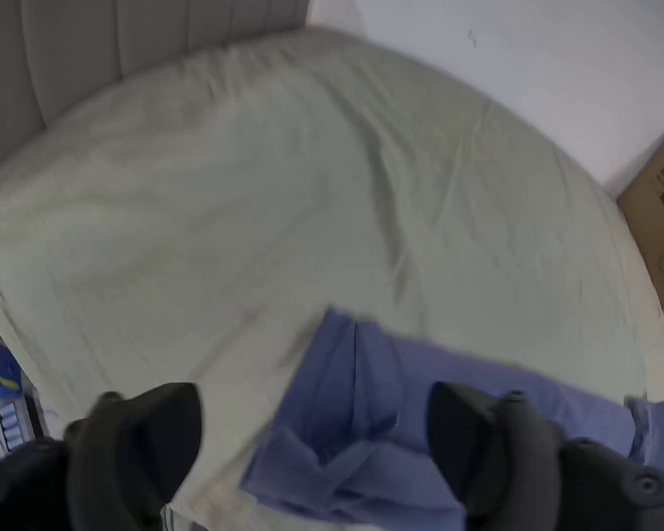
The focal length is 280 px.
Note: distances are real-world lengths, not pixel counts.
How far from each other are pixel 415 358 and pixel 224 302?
0.144 metres

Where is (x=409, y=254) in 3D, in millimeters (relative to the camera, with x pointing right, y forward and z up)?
(72, 254, 10)

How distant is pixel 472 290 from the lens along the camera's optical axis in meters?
0.254

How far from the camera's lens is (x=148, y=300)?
0.167 meters

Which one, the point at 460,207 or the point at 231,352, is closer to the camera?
the point at 231,352

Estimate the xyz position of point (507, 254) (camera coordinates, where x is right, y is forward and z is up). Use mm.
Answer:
(213, 302, 12)

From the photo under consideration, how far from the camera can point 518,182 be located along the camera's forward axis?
16.97 inches

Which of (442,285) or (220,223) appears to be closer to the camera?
(220,223)

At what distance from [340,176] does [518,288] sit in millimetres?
235

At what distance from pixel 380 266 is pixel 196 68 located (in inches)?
18.43

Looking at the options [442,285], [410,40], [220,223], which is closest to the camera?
[220,223]

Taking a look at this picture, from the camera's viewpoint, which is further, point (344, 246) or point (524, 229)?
point (524, 229)

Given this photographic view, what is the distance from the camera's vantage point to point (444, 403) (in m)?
0.093

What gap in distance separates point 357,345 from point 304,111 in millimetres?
317

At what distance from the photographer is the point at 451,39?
0.719m

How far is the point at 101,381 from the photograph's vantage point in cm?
12.8

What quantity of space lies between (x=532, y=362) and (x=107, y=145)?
0.512 m

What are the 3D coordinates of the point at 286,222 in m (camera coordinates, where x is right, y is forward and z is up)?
(-0.039, 0.236, 0.037)

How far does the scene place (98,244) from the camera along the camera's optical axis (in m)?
0.174

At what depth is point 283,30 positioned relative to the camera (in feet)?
2.186

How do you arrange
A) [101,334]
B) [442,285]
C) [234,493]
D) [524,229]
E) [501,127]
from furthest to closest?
1. [501,127]
2. [524,229]
3. [442,285]
4. [101,334]
5. [234,493]

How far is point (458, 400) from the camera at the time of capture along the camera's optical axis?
0.084 m

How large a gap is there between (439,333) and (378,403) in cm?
8.2
